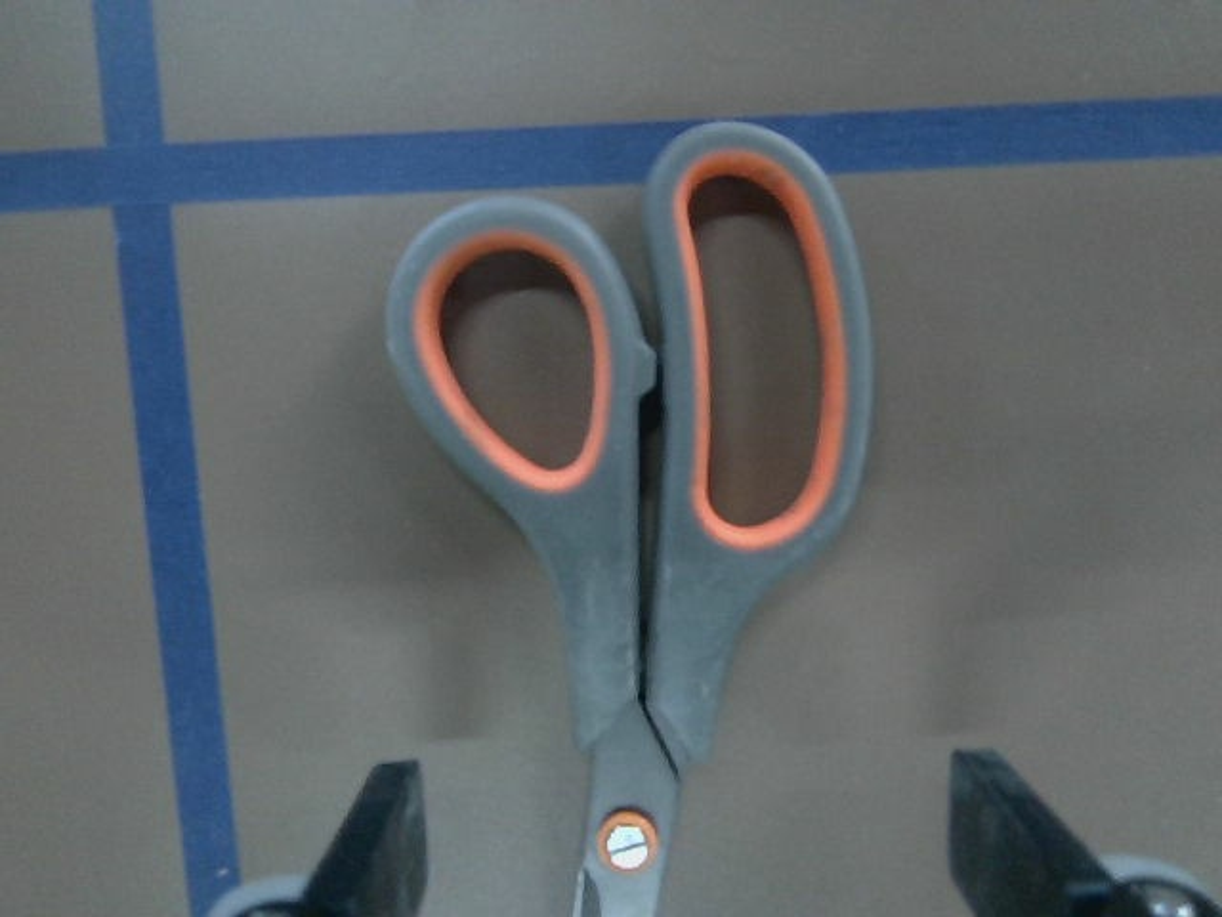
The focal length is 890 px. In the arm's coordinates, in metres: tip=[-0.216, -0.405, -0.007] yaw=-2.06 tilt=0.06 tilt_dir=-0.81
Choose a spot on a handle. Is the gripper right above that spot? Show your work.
Handle: pixel (718, 564)
Going straight down, the gripper lands at: (680, 780)
Error right in the image ~ 0.007 m
Error up in the image ~ 0.041 m
Image right, in the arm's axes = (cos(yaw), sin(yaw)) = (cos(-2.06), sin(-2.06)) = (-0.470, -0.883)
Image up, in the arm's axes = (-sin(yaw), cos(yaw)) = (0.883, -0.470)
Move = error right * image right + error up * image up = 0.007 * (-0.470, -0.883) + 0.041 * (0.883, -0.470) = (0.033, -0.025) m
New position = tip + move = (-0.216, -0.405) + (0.033, -0.025) = (-0.183, -0.430) m
Distance to move = sqrt(0.033**2 + (-0.025)**2) = 0.041 m
Lined up (within 0.02 m)? 0.041 >= 0.02, so no
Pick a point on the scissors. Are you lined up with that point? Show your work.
Scissors: pixel (646, 692)
Going straight down, the gripper lands at: (680, 780)
Error right in the image ~ -0.005 m
Error up in the image ~ 0.019 m
Image right, in the arm's axes = (cos(yaw), sin(yaw)) = (cos(-2.06), sin(-2.06)) = (-0.470, -0.883)
Image up, in the arm's axes = (-sin(yaw), cos(yaw)) = (0.883, -0.470)
Move = error right * image right + error up * image up = -0.005 * (-0.470, -0.883) + 0.019 * (0.883, -0.470) = (0.019, -0.005) m
New position = tip + move = (-0.216, -0.405) + (0.019, -0.005) = (-0.197, -0.410) m
Distance to move = sqrt(0.019**2 + (-0.005)**2) = 0.01965 m
Lined up (within 0.02 m)? 0.01965 < 0.02, so yes
